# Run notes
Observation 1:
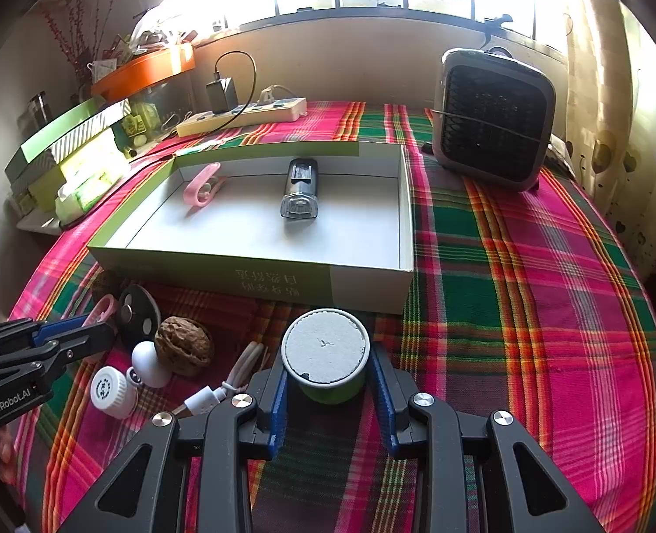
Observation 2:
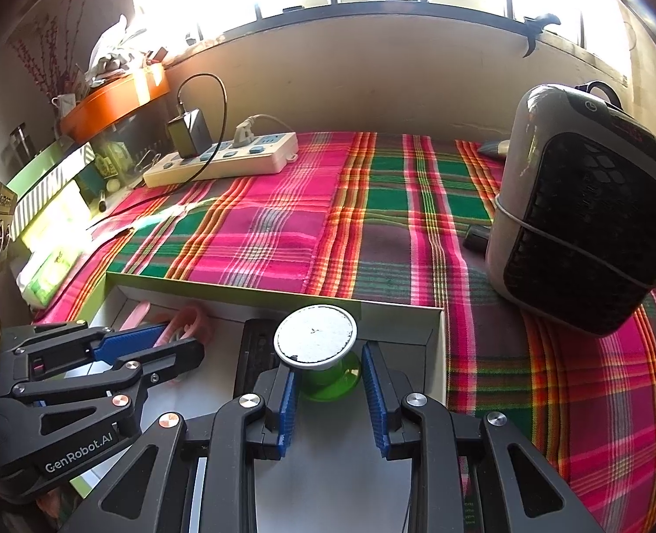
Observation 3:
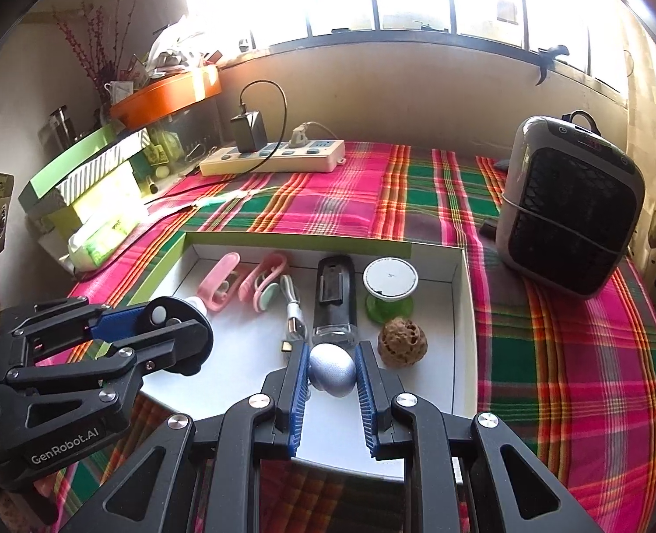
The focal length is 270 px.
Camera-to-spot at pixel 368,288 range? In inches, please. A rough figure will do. 6 inches
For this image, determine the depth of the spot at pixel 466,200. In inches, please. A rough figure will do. 11 inches
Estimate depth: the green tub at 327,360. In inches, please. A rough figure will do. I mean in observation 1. 4 inches
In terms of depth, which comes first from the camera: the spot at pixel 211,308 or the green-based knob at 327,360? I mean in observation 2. the green-based knob at 327,360
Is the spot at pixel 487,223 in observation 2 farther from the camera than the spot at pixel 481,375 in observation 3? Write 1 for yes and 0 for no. 1
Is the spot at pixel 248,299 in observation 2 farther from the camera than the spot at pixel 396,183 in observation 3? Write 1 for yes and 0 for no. 0
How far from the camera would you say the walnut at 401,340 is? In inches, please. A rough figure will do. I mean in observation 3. 5 inches
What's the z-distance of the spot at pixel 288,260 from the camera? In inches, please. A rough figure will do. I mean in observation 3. 8 inches
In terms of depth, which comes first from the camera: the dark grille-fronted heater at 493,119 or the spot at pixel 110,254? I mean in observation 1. the spot at pixel 110,254
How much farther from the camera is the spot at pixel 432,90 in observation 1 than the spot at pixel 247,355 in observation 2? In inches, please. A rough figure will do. 13 inches
